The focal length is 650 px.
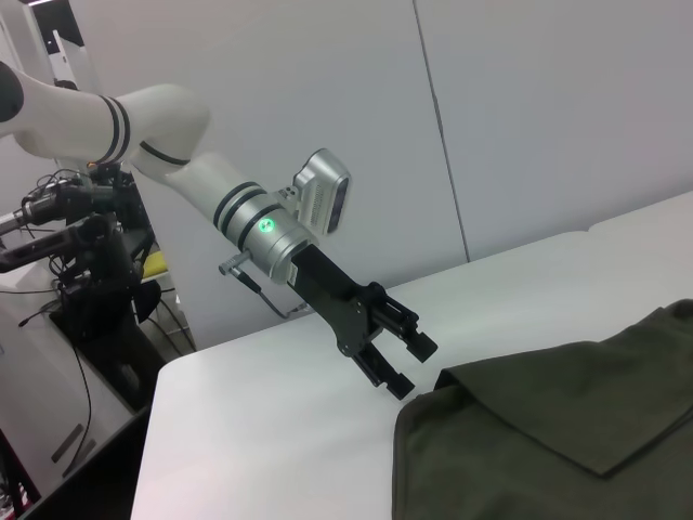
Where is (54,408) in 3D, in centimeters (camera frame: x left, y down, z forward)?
(79.4, 39.4, 176.8)

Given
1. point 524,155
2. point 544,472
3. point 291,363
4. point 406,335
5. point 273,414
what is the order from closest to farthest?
point 544,472 → point 406,335 → point 273,414 → point 291,363 → point 524,155

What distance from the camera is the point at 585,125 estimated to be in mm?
911

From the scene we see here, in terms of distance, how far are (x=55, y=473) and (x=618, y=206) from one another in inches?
59.66

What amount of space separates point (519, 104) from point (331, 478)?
57.7 cm

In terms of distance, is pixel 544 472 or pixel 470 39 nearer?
pixel 544 472

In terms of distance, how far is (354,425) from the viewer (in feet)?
1.968

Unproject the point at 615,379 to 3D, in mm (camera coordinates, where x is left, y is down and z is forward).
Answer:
(-213, 96, 536)

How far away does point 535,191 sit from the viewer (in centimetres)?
93.1

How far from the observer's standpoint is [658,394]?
504 mm

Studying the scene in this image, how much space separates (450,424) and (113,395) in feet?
5.462

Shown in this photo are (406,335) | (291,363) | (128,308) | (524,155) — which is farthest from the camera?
(128,308)

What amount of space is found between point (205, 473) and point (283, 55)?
1.650 feet

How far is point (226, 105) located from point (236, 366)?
32.6cm

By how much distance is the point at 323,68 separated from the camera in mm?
832

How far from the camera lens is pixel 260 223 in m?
0.582

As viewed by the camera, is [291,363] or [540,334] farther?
[291,363]

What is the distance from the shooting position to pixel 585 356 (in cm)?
56.8

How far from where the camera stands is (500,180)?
91.8cm

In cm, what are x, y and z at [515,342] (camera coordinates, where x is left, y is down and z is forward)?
(-16.5, 8.2, 66.3)

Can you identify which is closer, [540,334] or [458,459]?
[458,459]

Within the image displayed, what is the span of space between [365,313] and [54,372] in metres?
1.520

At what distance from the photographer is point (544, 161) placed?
91.9cm
